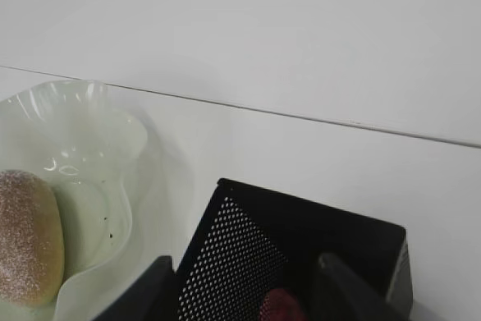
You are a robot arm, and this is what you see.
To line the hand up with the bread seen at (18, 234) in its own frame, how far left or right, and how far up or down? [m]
You'd move 0.144 m left and 0.069 m down.
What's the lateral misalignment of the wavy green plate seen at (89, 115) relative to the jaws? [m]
About 0.120 m left.
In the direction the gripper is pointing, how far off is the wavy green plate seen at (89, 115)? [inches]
It's 8.9 in.
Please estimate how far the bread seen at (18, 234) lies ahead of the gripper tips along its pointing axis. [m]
Around 0.133 m forward.
